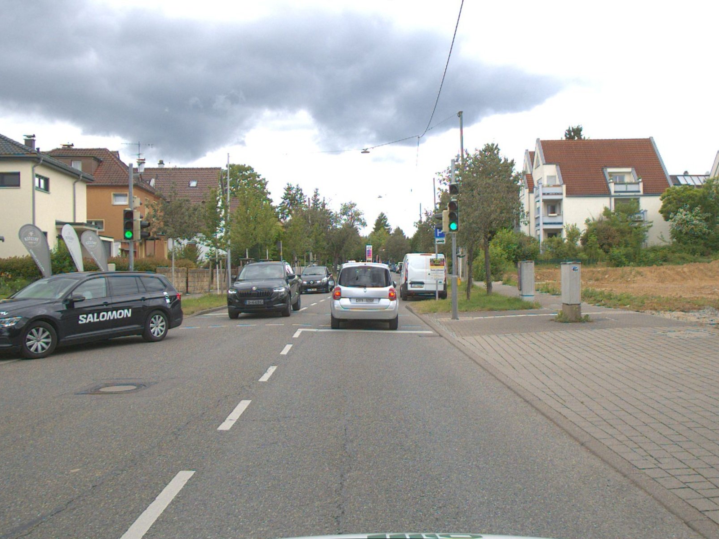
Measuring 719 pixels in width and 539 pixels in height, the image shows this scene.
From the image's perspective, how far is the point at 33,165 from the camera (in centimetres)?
3819

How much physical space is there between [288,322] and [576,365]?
10.4m

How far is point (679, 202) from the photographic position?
64042 mm

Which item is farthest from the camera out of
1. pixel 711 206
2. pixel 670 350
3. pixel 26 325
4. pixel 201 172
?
pixel 201 172

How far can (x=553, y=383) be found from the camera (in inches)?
375

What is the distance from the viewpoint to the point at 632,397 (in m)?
8.36

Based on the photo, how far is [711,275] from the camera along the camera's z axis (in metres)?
45.5

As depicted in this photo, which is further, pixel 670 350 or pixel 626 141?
pixel 626 141

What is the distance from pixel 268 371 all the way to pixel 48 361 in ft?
15.2

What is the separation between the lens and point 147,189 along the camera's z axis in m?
56.3

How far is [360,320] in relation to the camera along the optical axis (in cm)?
1684

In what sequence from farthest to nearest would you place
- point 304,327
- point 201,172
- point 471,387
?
1. point 201,172
2. point 304,327
3. point 471,387

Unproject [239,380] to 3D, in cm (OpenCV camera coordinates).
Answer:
(-163, 144, 996)

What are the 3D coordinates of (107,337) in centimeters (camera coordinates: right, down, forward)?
(-494, 126, 1446)

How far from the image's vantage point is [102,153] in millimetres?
56672

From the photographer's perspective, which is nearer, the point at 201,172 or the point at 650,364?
the point at 650,364

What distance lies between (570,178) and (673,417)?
67.1 meters

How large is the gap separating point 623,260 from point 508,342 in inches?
1946

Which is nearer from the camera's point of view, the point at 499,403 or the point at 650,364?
the point at 499,403

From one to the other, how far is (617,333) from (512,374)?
520 cm

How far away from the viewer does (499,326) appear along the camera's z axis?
17.4m

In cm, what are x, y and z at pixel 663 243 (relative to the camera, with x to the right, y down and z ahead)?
(2916, -240, 6865)

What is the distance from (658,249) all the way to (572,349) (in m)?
53.4
